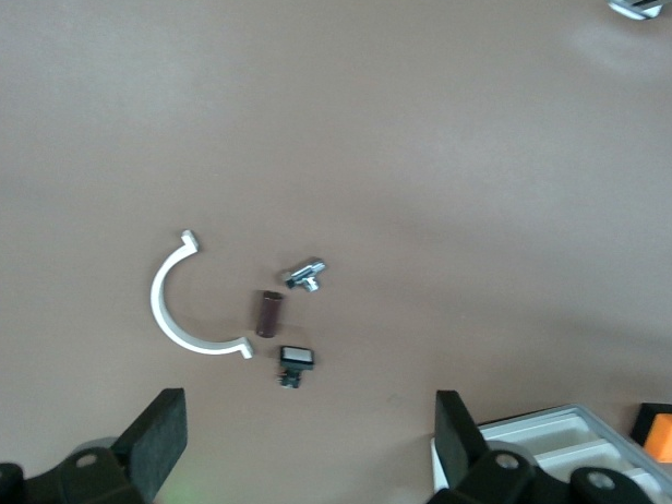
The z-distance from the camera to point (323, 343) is 65 centimeters.
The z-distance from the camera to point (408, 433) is 72 centimeters.
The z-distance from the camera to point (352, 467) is 72 centimeters.
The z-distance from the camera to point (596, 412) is 77 centimeters.
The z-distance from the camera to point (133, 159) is 54 centimeters.
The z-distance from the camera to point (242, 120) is 54 centimeters.
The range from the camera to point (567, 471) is 66 centimeters.
